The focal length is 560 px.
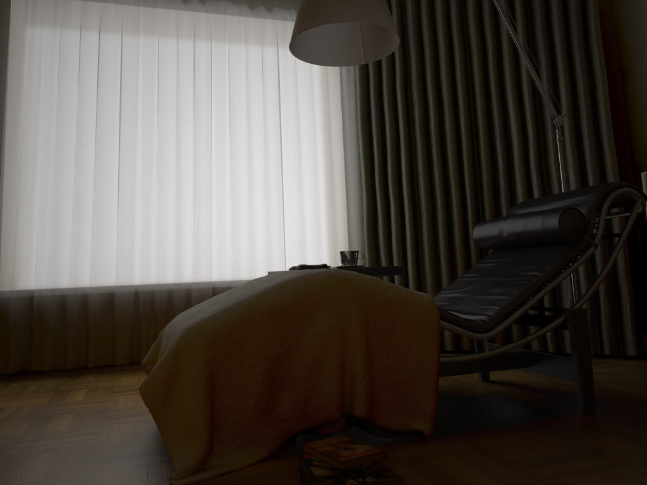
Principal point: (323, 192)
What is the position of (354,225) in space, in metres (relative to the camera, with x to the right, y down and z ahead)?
(0.20, 0.22, 3.69)

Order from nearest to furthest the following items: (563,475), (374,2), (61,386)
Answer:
(563,475)
(374,2)
(61,386)

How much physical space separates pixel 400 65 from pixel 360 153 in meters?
0.63

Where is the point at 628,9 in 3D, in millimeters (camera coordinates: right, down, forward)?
(1733, -1038, 3173)

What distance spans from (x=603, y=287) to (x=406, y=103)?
1.57m

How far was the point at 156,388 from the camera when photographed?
4.90 ft

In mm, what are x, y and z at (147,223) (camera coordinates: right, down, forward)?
(-1040, 187, 3300)

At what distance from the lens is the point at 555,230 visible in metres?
2.02

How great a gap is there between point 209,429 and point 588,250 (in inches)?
56.1

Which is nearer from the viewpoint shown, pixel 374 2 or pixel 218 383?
pixel 218 383

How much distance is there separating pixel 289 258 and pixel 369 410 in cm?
202

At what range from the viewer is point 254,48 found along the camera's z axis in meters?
3.70

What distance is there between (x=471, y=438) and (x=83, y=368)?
2512mm

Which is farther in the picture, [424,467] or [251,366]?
[251,366]

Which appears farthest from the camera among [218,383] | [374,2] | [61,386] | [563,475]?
[61,386]

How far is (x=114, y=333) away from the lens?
3180mm

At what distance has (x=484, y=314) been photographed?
1904mm

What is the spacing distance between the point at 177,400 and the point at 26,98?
240 centimetres

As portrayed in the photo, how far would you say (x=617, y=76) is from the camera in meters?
3.23

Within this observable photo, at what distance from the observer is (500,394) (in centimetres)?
219

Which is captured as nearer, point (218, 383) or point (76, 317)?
point (218, 383)

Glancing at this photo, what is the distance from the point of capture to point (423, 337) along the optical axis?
67.5 inches

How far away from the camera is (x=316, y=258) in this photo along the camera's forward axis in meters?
3.59
